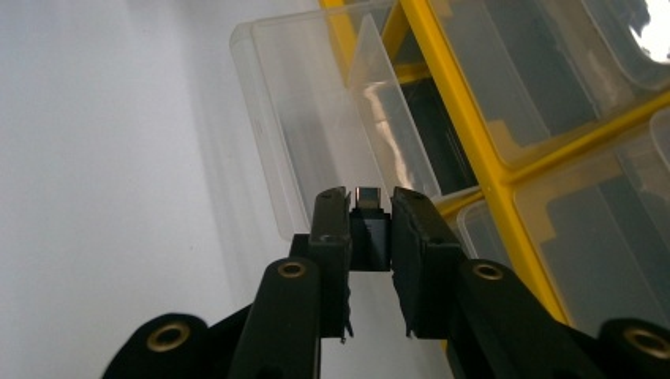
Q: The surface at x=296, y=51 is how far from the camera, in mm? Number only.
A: 213
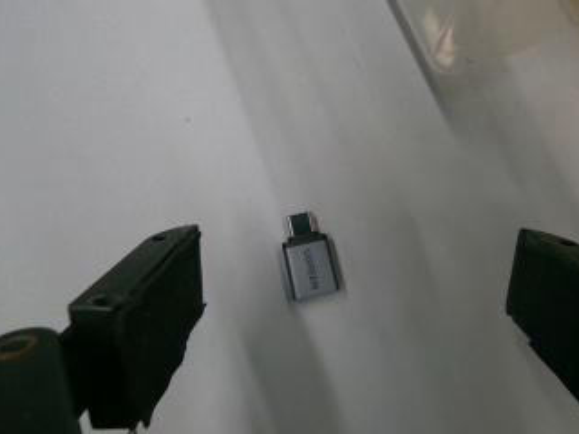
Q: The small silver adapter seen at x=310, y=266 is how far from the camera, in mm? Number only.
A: 120
